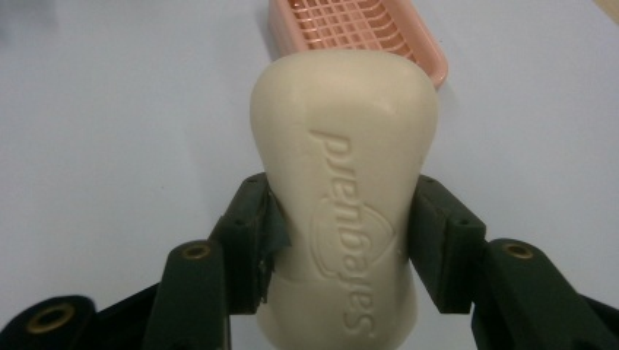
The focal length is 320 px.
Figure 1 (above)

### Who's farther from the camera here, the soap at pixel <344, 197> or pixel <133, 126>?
pixel <133, 126>

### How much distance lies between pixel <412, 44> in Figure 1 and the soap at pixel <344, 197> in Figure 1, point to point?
161 mm

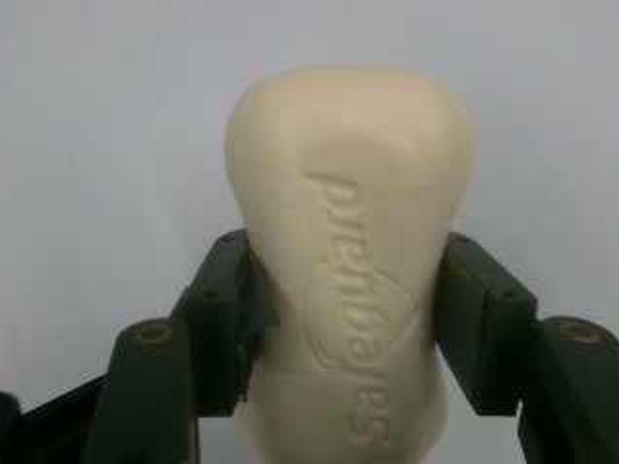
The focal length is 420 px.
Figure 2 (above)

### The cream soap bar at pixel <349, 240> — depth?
77 mm

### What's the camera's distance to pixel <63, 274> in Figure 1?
156 mm

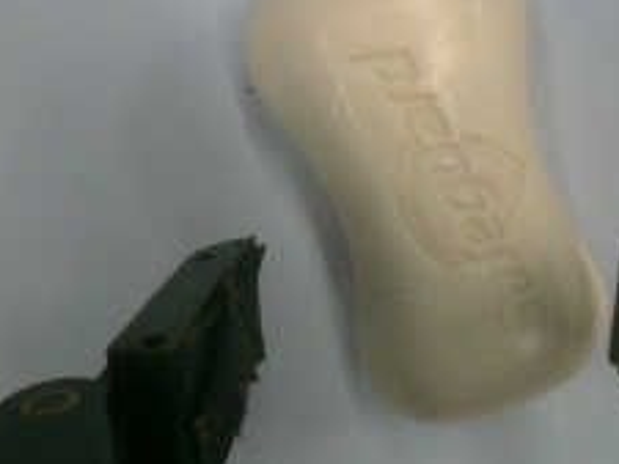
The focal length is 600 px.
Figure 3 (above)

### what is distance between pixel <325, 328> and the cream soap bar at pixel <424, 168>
55 mm

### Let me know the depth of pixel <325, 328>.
145 mm

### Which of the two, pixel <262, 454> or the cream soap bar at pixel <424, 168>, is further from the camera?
pixel <262, 454>

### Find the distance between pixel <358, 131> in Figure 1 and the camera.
74 mm

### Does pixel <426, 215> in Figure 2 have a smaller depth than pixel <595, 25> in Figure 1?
yes

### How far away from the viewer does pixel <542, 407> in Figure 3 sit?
150 mm

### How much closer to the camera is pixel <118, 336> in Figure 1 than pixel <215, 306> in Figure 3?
25 mm

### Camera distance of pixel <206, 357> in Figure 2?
71 mm

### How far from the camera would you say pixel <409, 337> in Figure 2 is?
81 mm

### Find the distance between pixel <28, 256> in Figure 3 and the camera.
142 mm

